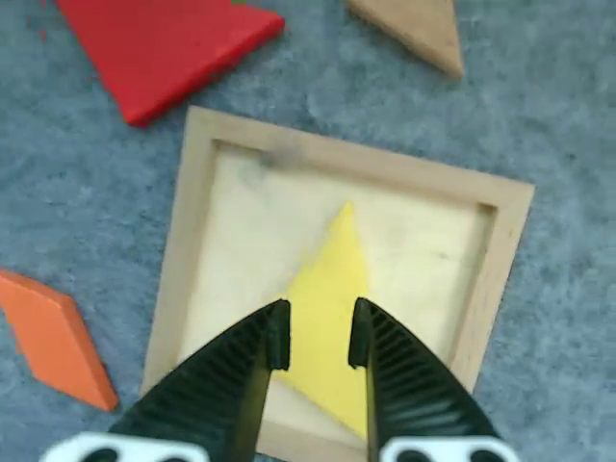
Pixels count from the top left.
### distance camera the point at (178, 52)
No need to be exact.
Depth: 154 millimeters.

### Need depth of the point at (63, 201) from the camera. No need to be exact.
Roughly 178 millimeters from the viewpoint.

### Of the point at (525, 86) and the point at (4, 401), which one is farther from the camera?
That's the point at (4, 401).

### What is the depth value of the point at (449, 297)? No need to be exact.
I'd estimate 157 millimeters.

### What depth would a depth sensor at the camera report for the point at (471, 170)? No need to be exact.
About 144 millimeters from the camera.

